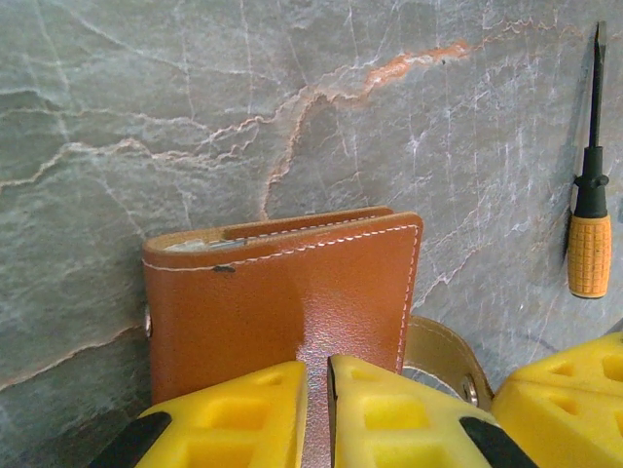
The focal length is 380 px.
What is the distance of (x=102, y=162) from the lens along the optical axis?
6.9cm

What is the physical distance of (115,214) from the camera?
7.3cm

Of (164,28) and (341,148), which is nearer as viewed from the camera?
(164,28)

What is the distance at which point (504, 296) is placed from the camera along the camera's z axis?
0.656 ft

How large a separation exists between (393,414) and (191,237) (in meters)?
0.053

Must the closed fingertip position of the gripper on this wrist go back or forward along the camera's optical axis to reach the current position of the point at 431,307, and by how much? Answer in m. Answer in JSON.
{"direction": "forward", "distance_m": 0.061}

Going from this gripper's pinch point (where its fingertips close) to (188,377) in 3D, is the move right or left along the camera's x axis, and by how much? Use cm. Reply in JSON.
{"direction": "left", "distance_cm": 2.5}

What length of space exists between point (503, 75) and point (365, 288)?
115 mm

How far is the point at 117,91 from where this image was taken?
2.69 inches

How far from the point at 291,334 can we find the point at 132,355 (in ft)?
0.112

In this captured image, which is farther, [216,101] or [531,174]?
[531,174]

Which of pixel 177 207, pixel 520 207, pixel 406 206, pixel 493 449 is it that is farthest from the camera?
pixel 520 207

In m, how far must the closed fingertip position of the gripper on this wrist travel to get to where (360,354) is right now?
0.018

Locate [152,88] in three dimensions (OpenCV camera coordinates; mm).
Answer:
(-29, -28, 72)

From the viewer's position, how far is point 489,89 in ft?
0.486

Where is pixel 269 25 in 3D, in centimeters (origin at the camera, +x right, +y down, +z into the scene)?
(-0.8, -4.6, 8.4)

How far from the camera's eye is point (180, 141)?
77mm

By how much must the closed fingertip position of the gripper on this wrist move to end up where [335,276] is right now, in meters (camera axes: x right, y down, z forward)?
(0.006, -0.025, -0.003)

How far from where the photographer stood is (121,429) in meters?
0.082

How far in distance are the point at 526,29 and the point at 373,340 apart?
0.144 m

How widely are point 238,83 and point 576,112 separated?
213 millimetres

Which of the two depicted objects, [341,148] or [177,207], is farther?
[341,148]

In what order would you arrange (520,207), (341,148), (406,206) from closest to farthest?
(341,148) < (406,206) < (520,207)

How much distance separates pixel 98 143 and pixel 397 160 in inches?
3.36

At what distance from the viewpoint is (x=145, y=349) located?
0.082 m

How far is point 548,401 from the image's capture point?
0.308 feet

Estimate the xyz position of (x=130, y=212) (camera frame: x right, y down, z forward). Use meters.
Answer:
(-0.034, -0.004, 0.074)
